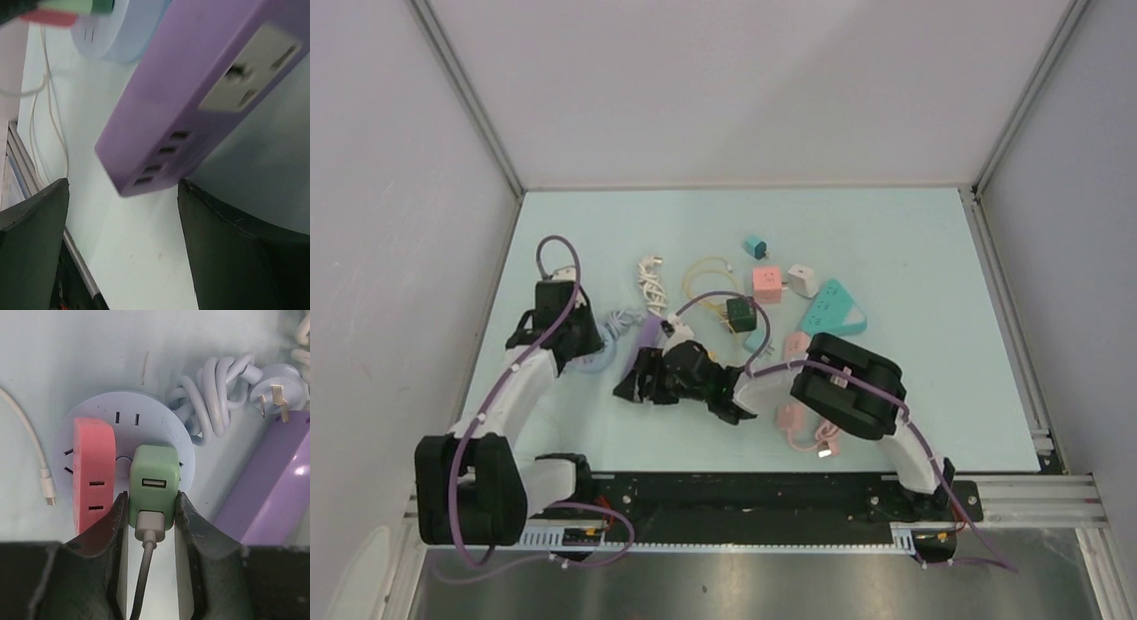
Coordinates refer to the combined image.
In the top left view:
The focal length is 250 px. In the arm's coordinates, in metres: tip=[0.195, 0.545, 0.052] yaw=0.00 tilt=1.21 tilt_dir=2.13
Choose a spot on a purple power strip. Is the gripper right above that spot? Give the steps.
Purple power strip: at (200, 84)
Spot straight below the gripper: (160, 178)
Gap right in the image ≈ 0.069 m
Gap up in the image ≈ 0.038 m
Image right, in the arm's axes = (cos(yaw), sin(yaw)) = (cos(0.00), sin(0.00)) = (1.000, 0.000)
Image up, in the arm's axes = (-sin(yaw), cos(yaw)) = (0.000, 1.000)
Move = gap right * image right + gap up * image up = 0.069 * (1.000, 0.000) + 0.038 * (0.000, 1.000) = (0.069, 0.038) m
Target = tip + move = (0.195, 0.545) + (0.069, 0.038) = (0.264, 0.583) m
Distance to move = sqrt(0.069^2 + 0.038^2) = 0.079 m
Lined up (within 0.02 m)? 0.079 >= 0.02, so no
